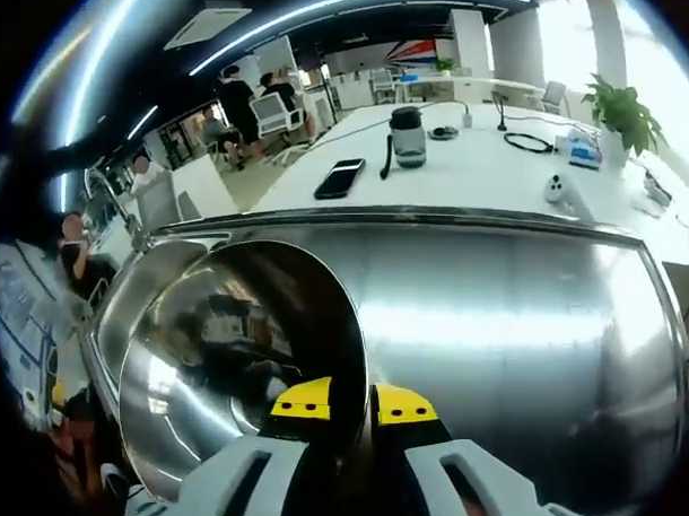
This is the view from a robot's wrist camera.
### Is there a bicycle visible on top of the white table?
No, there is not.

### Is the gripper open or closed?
Nearly closed.

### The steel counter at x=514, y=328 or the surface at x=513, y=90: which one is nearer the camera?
The nearer one is the steel counter at x=514, y=328.

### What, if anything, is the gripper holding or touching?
The rim of a shiny, round metal vessel.

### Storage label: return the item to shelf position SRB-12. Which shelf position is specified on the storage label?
SRB-12

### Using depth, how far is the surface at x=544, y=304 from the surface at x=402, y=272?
Roughly 15.0cm in a straight line.

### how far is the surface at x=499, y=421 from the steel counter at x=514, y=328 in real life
Around 8.2cm.

